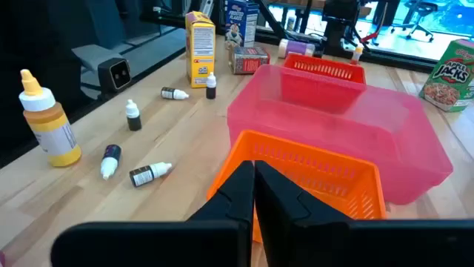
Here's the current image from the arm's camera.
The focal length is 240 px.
Measured horizontally, which side edge of the photo is a longer distance from the pink box at x=363, y=121: left or right? left
If you nudge a selection box from the yellow cap at x=33, y=90 to the small bottle at x=132, y=110 on this image using arrow keys, do you press right or left? right
Which border of the frame, right or left, lies nearest the small bottle at x=132, y=110? left
